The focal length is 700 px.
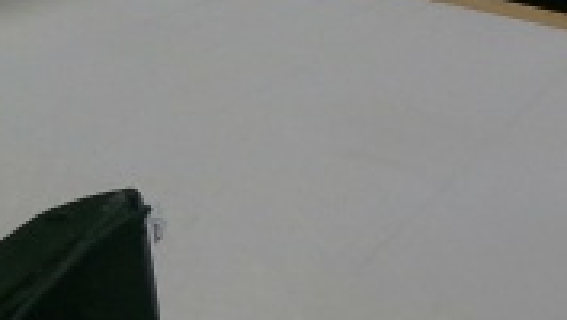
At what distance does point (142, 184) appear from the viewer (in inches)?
11.18

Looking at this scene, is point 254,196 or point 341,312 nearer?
point 341,312

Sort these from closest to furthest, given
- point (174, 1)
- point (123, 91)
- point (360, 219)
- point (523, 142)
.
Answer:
point (360, 219) → point (523, 142) → point (123, 91) → point (174, 1)

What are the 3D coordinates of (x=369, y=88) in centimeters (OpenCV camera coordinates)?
(4.5, -3.7, 35.8)

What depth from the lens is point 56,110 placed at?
343 millimetres

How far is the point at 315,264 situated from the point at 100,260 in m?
0.16

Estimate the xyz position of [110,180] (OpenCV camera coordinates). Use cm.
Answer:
(-6.4, 0.8, 28.7)

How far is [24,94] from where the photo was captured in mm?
360

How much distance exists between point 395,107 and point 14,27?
9.14 inches

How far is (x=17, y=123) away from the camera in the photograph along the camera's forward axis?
33.3 cm

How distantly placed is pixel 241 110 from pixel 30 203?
4.04 inches

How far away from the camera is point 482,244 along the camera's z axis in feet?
0.78

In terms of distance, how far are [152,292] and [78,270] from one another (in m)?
0.02

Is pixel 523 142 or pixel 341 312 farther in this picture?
pixel 523 142

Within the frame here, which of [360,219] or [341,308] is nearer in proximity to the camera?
[341,308]

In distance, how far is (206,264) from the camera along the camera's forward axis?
9.37 inches

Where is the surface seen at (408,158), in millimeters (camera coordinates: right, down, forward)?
(53, -1, 294)

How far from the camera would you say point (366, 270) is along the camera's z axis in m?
0.23

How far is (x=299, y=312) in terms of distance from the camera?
214 mm

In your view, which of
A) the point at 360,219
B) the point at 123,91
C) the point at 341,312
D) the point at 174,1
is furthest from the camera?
the point at 174,1

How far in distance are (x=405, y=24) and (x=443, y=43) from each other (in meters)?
0.04

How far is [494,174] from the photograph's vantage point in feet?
0.92

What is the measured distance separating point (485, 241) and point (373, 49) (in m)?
0.19
